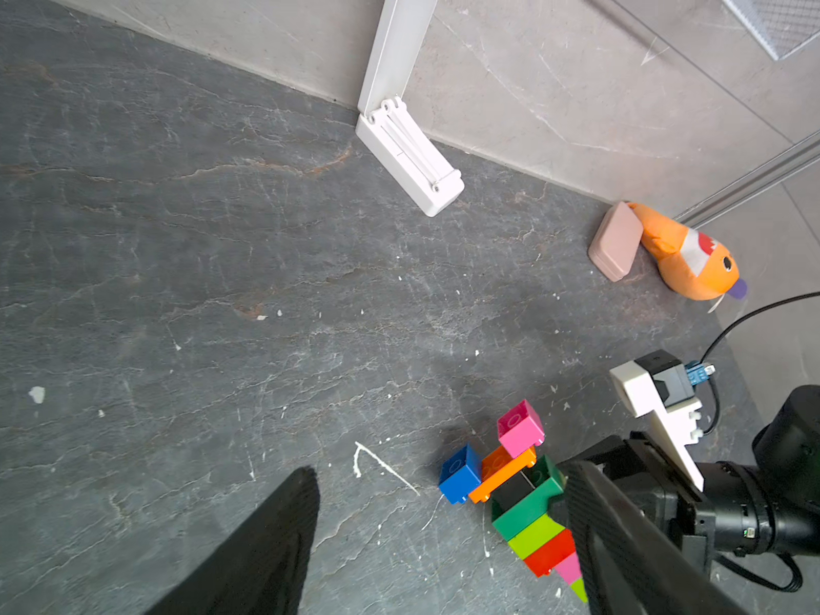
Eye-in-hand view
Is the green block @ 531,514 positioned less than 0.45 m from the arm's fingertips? Yes
